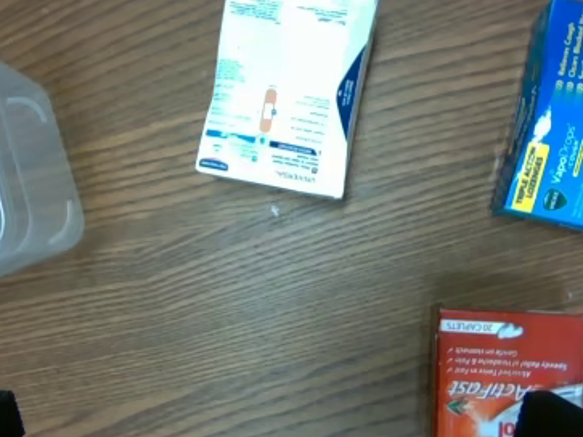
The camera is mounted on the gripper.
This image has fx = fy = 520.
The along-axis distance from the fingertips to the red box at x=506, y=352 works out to 0.141 meters.
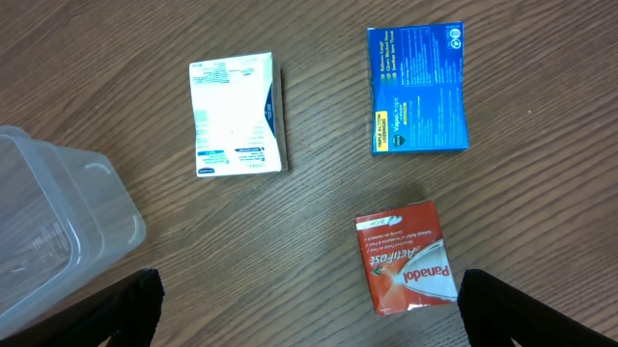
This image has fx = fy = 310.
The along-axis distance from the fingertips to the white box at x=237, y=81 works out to 0.224 meters.
